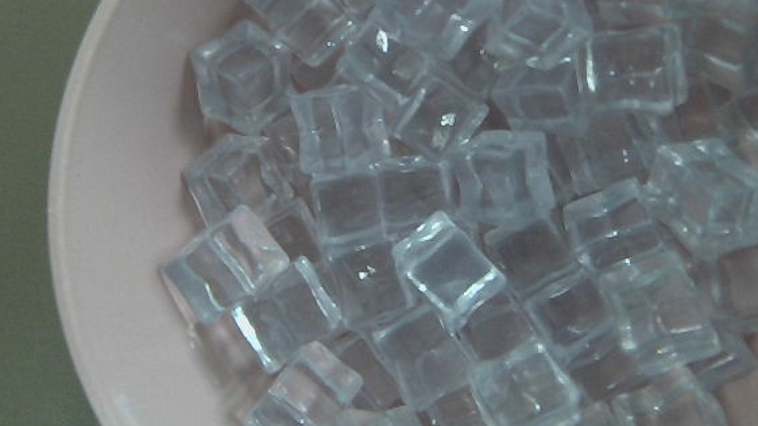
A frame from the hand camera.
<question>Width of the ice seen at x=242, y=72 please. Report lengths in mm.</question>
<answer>approx. 30 millimeters</answer>
